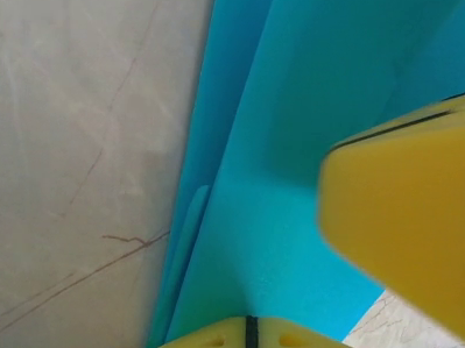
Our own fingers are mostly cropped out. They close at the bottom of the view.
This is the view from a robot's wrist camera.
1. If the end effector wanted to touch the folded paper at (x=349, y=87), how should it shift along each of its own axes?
right: 0.8 in, up: 1.8 in, forward: 1.1 in
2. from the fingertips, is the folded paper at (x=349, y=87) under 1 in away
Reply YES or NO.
NO
